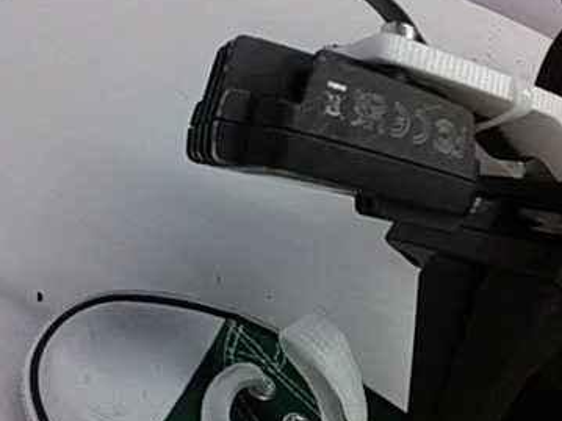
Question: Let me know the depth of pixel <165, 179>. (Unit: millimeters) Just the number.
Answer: 281

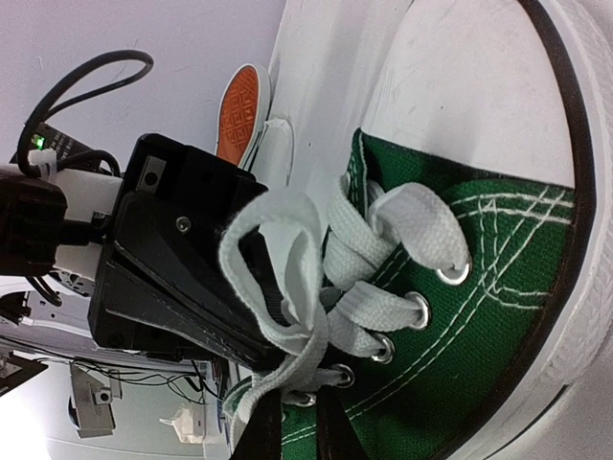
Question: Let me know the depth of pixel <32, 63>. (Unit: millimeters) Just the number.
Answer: 430

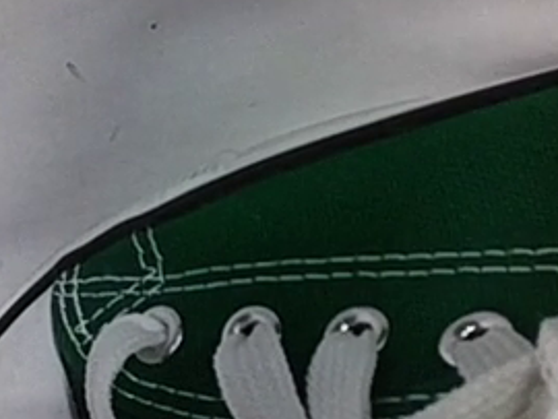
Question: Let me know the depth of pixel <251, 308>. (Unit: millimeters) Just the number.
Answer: 105

